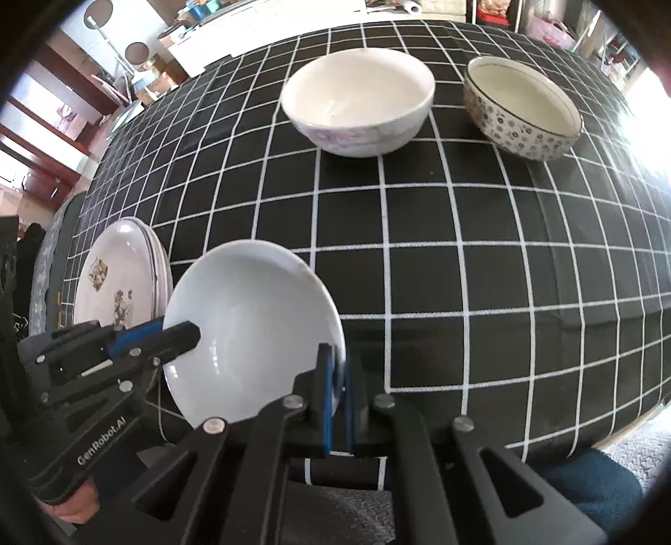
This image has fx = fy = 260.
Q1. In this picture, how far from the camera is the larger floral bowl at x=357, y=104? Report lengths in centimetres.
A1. 17.4 cm

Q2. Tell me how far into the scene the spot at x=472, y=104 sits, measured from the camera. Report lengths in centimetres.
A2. 13.4 cm

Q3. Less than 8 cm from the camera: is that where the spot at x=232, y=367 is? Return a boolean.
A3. False

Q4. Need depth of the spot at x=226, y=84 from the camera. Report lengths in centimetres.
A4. 27.0 cm

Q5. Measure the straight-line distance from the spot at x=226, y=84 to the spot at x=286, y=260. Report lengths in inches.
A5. 13.9 in

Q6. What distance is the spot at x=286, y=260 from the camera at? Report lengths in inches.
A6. 4.8 in

